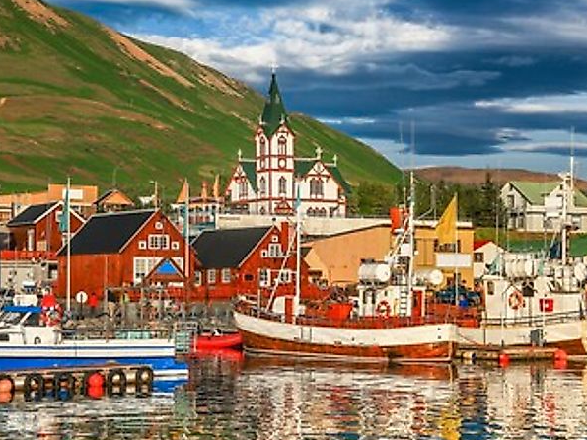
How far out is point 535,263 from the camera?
7591cm

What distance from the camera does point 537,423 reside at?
45701 mm

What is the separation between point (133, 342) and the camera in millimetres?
58721

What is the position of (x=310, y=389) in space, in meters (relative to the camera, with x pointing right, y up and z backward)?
(0.74, -7.45, -57.47)

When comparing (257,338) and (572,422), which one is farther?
(257,338)

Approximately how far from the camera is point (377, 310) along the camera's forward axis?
7517cm

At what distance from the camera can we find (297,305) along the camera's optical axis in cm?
7695

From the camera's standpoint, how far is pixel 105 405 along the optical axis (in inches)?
1946

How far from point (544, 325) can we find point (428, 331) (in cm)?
837

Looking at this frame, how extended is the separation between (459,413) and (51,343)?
62.2 feet

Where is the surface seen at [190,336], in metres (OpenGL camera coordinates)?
(-6.18, -7.05, -78.51)

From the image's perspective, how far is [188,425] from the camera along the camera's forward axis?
145ft

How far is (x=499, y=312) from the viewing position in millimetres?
76146

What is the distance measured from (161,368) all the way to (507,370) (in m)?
18.9

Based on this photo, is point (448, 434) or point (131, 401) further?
point (131, 401)

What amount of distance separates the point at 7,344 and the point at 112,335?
9.28 metres

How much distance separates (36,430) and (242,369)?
26.0 metres

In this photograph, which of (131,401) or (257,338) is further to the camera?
(257,338)

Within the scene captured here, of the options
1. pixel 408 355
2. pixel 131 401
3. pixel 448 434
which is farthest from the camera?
pixel 408 355

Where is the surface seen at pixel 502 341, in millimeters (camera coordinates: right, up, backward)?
(11878, -6922, -74407)

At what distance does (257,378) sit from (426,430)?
20121 mm

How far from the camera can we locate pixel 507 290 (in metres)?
75.5

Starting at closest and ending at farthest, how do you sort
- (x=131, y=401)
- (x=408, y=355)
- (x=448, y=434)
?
(x=448, y=434)
(x=131, y=401)
(x=408, y=355)
